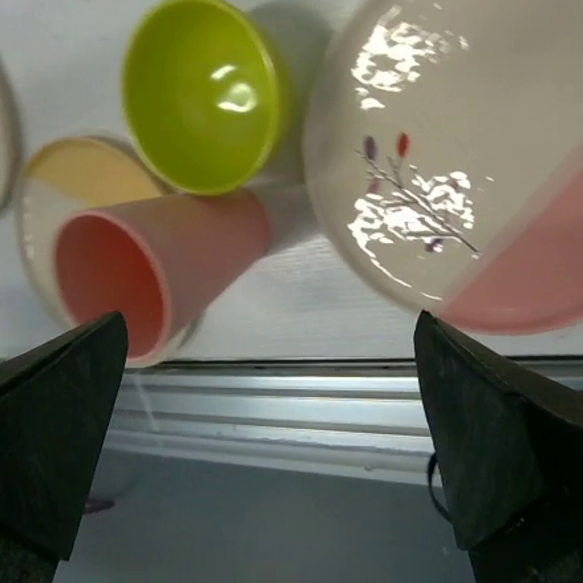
<question>Which lateral direction in the image, right or left, should the lime-green bowl at 206,85 be shifted to align with the gripper?</question>
<answer>right</answer>
<question>Looking at this shot, is the pink cup on the left side of the fingertips? Return a boolean.</question>
<answer>true</answer>
<question>Picture the gripper moving 13 centimetres forward the way it points: would its fingertips end up past the lime-green bowl at 206,85? Return a boolean.</question>
<answer>false</answer>
<question>Determine whether the pink cup is down or up from the lime-green bowl at 206,85 in the image.</question>
<answer>down</answer>
